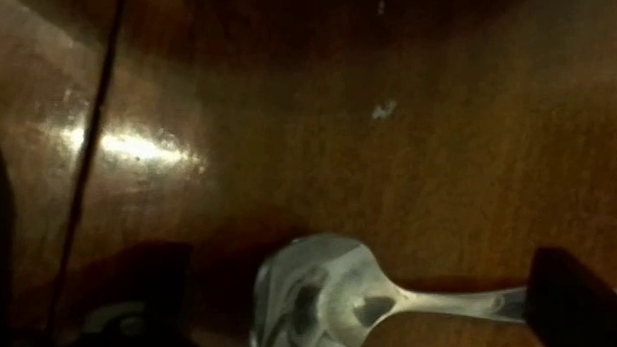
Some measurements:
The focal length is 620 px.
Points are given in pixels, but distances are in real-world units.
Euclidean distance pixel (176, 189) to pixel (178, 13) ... 0.044 m
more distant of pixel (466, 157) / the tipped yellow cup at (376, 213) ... Not in the image
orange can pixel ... No orange can in view
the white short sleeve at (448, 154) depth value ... White short sleeve not found
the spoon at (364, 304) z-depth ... 0.188 m
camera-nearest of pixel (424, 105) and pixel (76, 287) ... Pixel (76, 287)
